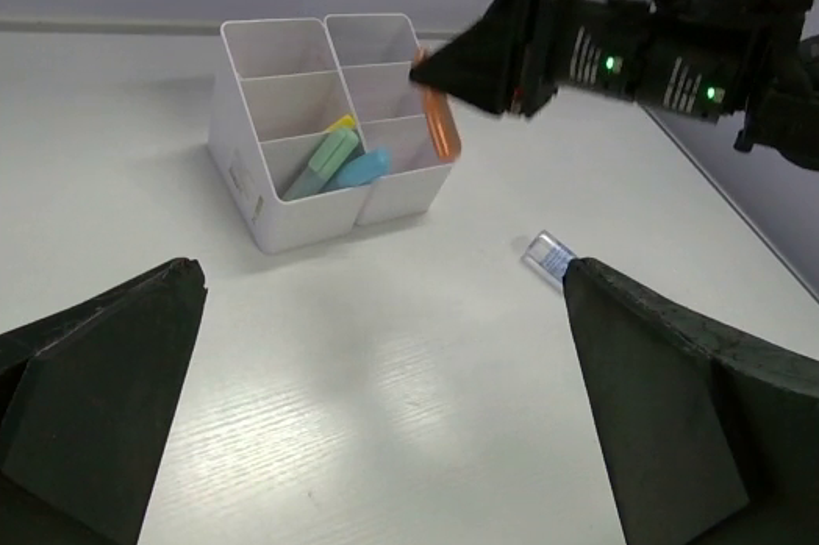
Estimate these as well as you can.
Q1. Should you shift left or right to be lined up with the blue marker at (361, 170)?
A1. Looks like left.

Q2. In gripper-forward terms, how far away is the blue marker at (361, 170) from the tips?
A2. 0.260 m or so.

